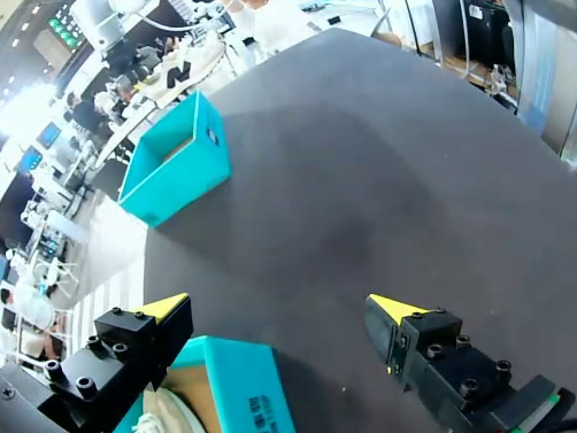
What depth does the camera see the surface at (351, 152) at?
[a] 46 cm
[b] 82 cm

[a]

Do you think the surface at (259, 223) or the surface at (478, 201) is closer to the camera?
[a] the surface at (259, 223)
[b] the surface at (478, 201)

[b]

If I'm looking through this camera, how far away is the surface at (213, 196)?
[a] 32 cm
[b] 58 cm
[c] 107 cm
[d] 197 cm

[b]

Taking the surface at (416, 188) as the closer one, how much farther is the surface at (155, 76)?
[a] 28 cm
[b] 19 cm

[b]

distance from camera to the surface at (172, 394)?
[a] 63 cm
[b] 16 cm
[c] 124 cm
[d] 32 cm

[d]

